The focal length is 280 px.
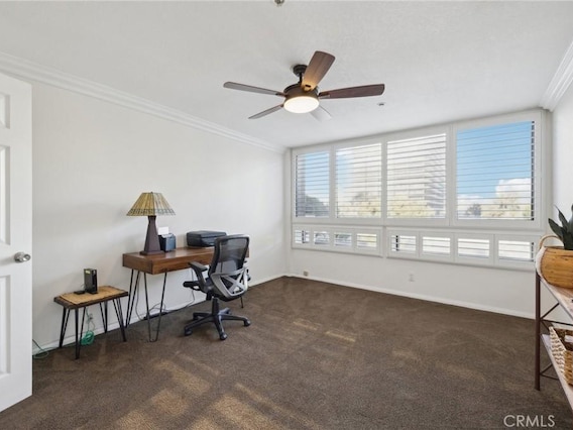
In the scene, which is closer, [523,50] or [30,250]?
[30,250]

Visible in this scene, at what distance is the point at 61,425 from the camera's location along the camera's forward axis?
1.60 meters

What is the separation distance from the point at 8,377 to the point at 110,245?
1.37 metres

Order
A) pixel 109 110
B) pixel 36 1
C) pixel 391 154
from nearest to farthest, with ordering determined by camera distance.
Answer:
pixel 36 1 < pixel 109 110 < pixel 391 154

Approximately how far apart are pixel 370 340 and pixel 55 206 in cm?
330

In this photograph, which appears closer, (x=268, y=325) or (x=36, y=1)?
(x=36, y=1)

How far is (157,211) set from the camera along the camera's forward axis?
9.50ft

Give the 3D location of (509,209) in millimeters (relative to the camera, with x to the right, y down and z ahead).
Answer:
(2789, -70, 3626)

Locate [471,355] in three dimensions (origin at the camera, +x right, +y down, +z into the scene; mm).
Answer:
(1649, 1259, 2573)

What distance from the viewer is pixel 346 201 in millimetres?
4920

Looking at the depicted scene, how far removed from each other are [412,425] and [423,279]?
2.79 m

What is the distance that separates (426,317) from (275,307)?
72.9 inches

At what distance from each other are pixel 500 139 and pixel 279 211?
347 cm

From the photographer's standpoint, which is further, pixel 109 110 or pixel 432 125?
pixel 432 125

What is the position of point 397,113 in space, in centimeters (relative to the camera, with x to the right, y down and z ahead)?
(139, -127, 356)

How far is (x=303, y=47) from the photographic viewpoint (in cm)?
210

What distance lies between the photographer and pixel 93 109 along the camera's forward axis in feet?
9.01

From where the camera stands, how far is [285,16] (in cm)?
177

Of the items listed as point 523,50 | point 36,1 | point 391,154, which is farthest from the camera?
point 391,154

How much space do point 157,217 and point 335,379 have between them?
2.60 metres

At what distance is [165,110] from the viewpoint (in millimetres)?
3310

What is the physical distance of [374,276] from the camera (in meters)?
4.58

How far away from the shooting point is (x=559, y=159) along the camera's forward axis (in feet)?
10.1
